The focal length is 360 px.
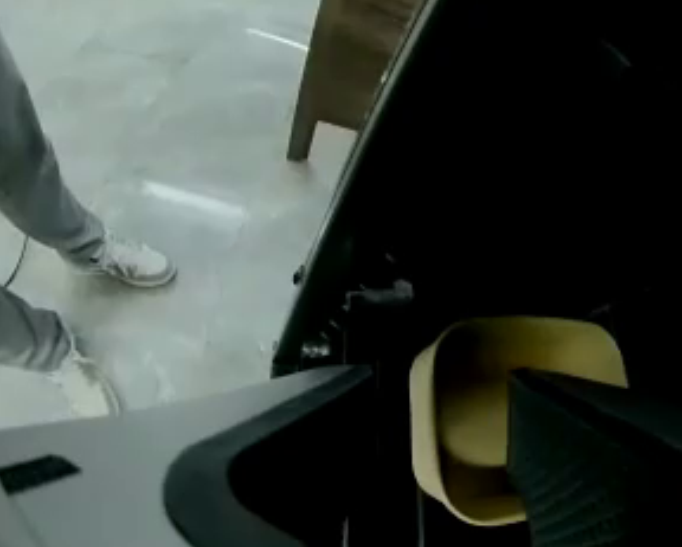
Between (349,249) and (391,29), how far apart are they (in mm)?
621

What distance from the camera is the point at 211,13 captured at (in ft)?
4.068

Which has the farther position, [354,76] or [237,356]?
[237,356]

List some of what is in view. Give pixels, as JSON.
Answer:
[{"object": "pale yellow container", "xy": [557, 356]}]

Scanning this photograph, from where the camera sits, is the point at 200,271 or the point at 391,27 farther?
the point at 200,271

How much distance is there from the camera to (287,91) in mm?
1192

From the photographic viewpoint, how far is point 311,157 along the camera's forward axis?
3.677 ft

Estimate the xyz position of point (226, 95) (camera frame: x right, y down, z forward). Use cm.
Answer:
(-41.5, -57.3, 112.7)

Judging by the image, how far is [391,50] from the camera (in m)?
0.693

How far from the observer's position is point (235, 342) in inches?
35.78

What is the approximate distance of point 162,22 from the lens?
117.3 centimetres

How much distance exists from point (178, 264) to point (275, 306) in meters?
0.271

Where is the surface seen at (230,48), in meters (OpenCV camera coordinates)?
(-0.463, -0.814, 1.200)

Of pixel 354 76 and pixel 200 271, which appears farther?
pixel 200 271

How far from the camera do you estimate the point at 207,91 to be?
1118 mm

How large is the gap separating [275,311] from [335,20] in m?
0.705

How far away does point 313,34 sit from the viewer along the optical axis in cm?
66.9

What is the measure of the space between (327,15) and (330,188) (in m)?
0.545
